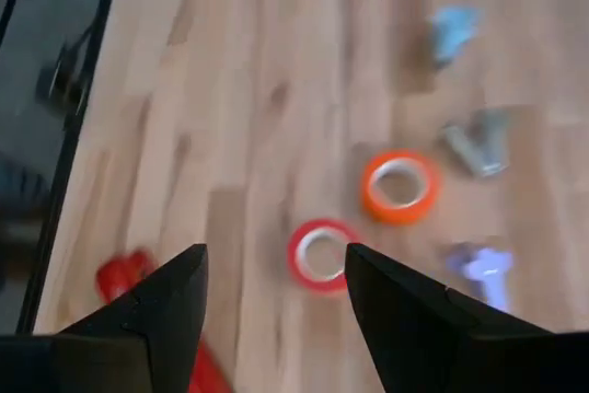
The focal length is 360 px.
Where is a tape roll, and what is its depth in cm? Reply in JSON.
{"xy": [403, 162], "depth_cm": 30.2}
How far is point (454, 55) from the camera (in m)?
0.34
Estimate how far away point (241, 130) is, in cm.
38.4
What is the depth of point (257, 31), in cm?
42.0
